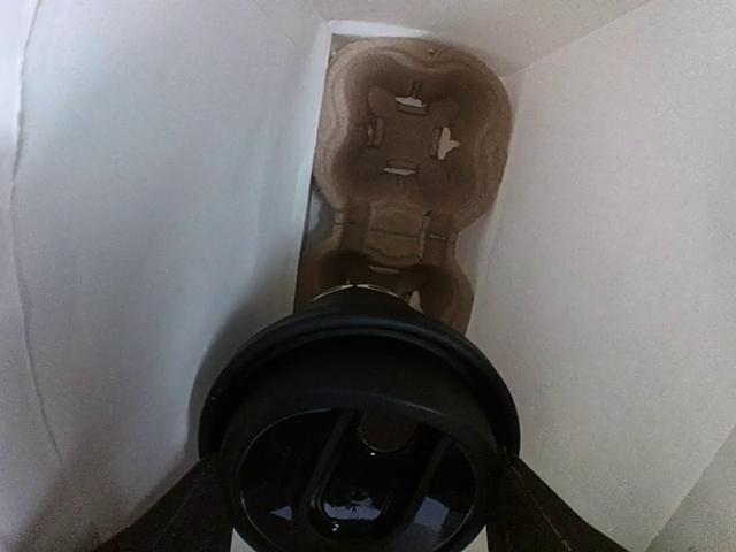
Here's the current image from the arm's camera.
<question>Along the viewing direction, how far away is point (216, 398)?</question>
<answer>It's about 91 mm away.</answer>
<question>Let me know the depth of point (338, 466).</question>
<answer>About 85 mm from the camera.</answer>
<question>Looking at this photo, what's the depth of point (355, 516)?</question>
<answer>It's about 87 mm away.</answer>
